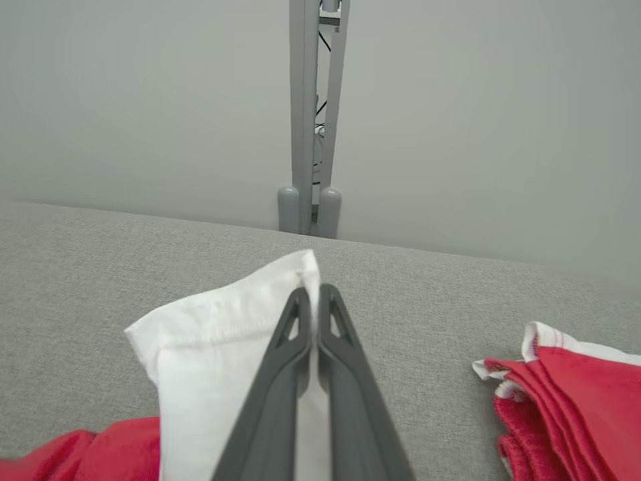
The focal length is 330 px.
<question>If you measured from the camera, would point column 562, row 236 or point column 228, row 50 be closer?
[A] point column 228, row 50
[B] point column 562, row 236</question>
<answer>A</answer>
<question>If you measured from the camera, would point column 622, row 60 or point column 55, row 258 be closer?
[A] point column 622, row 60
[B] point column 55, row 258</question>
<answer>B</answer>
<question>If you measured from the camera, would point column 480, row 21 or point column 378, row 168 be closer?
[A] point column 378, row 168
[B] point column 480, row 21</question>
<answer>B</answer>
